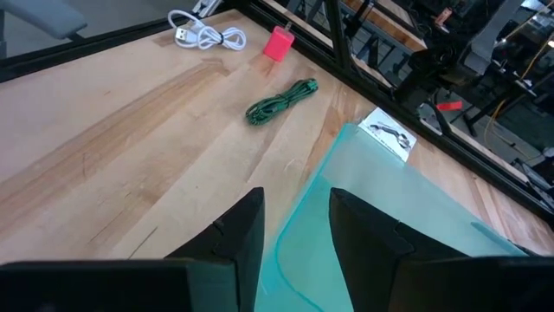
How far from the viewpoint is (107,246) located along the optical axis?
16.7 cm

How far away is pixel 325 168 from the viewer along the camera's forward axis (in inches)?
11.97

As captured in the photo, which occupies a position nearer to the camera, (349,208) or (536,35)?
(349,208)

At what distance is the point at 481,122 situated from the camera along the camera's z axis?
4008 mm

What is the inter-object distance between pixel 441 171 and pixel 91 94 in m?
0.496

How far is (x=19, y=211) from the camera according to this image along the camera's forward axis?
15.7 cm

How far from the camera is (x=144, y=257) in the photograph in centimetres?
17.2

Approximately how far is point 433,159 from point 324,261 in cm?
34.7

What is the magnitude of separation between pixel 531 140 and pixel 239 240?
535.4cm

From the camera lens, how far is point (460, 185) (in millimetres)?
468

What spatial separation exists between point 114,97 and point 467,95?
4.723 metres

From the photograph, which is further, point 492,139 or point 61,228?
point 492,139

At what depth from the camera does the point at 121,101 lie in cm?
24.3

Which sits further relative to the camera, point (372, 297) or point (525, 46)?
point (525, 46)

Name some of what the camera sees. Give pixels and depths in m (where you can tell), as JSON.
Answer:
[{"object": "green stick", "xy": [281, 100], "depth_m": 0.346}, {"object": "white coiled cable", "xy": [209, 37]}]

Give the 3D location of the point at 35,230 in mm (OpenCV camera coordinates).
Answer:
(-134, 42, 155)

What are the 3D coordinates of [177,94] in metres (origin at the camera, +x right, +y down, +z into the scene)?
(-0.098, -0.060, 0.284)

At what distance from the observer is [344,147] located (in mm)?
280
